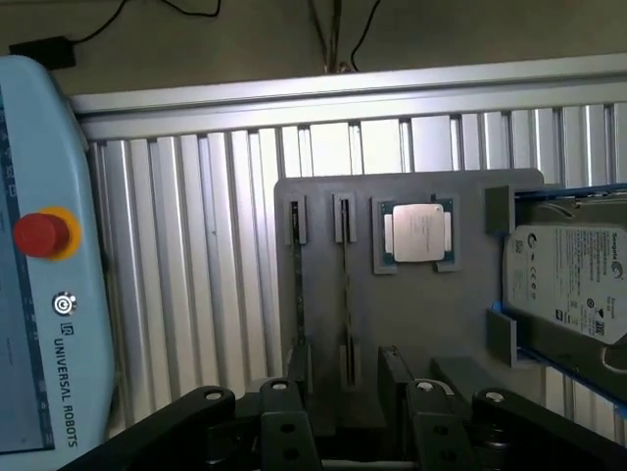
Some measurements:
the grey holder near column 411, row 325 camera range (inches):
12
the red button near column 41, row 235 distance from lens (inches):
10
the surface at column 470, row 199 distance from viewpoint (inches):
12
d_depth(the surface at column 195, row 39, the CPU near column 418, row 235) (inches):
33
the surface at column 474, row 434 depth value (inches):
4
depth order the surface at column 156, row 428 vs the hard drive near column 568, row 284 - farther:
hard drive near column 568, row 284
